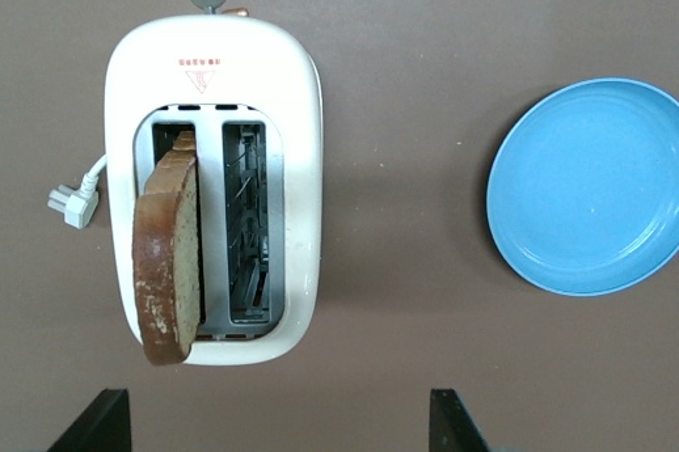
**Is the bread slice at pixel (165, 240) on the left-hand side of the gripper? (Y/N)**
Y

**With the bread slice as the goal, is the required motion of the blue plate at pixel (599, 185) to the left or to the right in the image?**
left

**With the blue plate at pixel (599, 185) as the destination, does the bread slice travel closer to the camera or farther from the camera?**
farther

